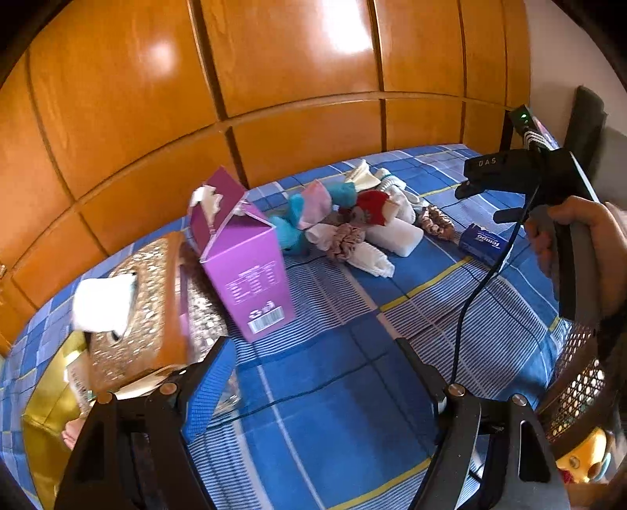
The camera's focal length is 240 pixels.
- Camera-to-spot at pixel (346,113) range?
- About 46.1 centimetres
- distance the spot at pixel (216,362) and the purple carton at (247,271)
- About 9.7 centimetres
- Between the purple carton at (247,271) and the white foam block at (396,235), which is at greater depth?
- The white foam block
- Quick check: how far is the wooden wall at (274,79) from the white foam block at (396,235)?
- About 38.6 centimetres
- Estimate depth: the wooden wall at (274,79).
- About 35.5 centimetres
- What distance is the glittery tissue box at (145,306) from the camera at?
- About 14.6 centimetres
- How much distance separates the camera from the spot at pixel (216,362)?
- About 9.0 centimetres
